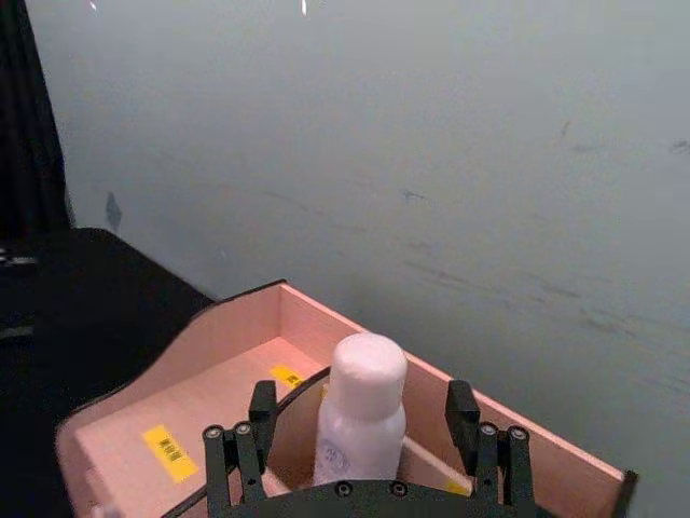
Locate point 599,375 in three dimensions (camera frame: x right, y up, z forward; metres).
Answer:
(0.180, -0.081, 0.294)

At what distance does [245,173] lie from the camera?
1.614ft

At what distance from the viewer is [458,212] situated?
330 millimetres

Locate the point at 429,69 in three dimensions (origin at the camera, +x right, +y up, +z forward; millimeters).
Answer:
(64, 140, 312)

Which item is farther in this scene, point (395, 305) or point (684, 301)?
point (395, 305)

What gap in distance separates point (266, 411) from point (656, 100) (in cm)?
25.9

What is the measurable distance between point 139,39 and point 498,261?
0.542m

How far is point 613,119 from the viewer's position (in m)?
0.247

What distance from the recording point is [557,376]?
0.314 m

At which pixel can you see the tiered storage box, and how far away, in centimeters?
[216,410], 30.2 centimeters

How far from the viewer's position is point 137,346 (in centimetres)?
49.9

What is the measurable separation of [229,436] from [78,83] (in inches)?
31.63

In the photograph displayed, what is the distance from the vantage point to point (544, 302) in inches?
12.00

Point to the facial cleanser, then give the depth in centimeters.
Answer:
(368, 373), 18.5 centimeters

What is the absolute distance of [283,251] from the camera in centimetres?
48.7

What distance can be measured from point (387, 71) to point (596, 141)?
16.3cm

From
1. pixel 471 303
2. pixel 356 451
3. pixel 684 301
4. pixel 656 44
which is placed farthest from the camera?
pixel 471 303

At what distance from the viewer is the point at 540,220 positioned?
11.45 inches

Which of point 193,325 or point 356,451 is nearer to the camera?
point 356,451
